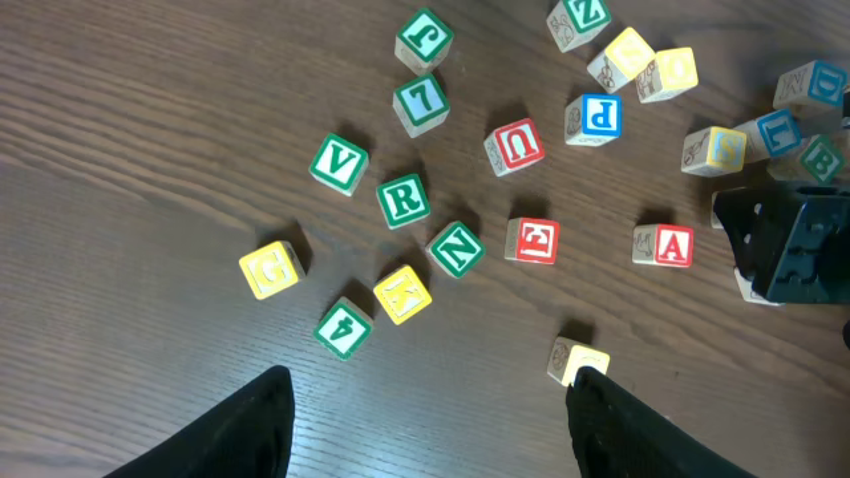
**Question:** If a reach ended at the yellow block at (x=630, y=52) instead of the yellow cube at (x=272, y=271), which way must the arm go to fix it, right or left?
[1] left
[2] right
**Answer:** [1]

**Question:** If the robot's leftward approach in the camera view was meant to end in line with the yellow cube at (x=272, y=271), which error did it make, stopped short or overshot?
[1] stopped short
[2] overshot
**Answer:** [1]

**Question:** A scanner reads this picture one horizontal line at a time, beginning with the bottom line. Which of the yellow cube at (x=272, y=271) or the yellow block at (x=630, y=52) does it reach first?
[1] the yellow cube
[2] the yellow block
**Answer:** [1]

